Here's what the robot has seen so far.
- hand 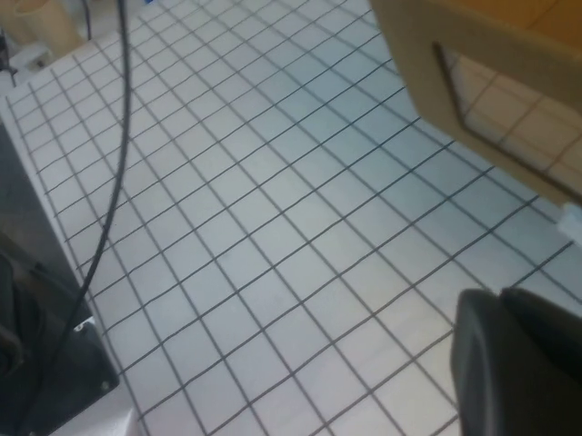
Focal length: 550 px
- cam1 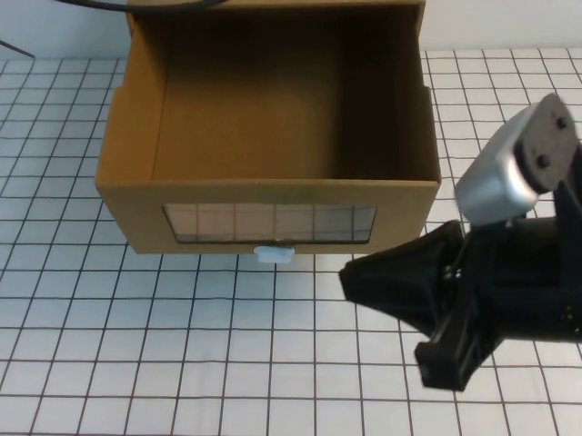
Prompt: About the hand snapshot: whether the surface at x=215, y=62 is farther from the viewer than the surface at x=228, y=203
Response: Yes.

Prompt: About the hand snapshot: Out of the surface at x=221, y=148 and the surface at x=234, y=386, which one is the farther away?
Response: It's the surface at x=221, y=148.

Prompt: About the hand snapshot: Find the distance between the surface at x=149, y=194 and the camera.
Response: The surface at x=149, y=194 sits about 0.614 meters away.

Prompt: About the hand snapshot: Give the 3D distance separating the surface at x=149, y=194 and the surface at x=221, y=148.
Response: About 0.095 meters apart.

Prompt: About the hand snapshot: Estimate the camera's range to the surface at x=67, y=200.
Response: 0.646 meters or so.

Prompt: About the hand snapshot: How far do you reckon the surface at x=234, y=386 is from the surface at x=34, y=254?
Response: About 0.289 meters apart.

